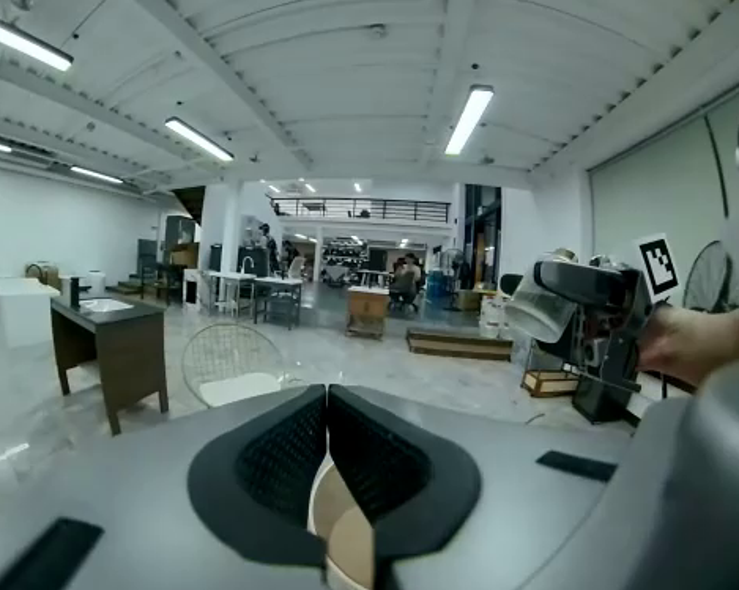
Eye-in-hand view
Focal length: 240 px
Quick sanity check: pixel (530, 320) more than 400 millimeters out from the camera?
no

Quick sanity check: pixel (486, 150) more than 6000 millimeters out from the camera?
no

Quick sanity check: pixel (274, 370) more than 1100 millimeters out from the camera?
yes

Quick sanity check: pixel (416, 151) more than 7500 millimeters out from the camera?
no

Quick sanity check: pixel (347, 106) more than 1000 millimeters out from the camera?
yes

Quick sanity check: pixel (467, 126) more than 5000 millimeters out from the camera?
no

